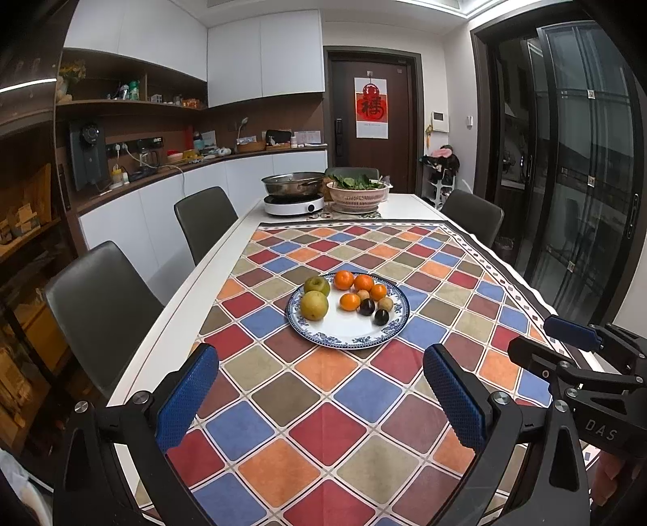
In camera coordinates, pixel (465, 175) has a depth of 73 in.
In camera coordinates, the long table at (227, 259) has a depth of 26 in.
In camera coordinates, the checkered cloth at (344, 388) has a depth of 12 in.
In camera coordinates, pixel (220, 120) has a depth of 76 in.
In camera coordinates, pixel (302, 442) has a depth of 9 in.
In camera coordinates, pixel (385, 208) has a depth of 40 in.
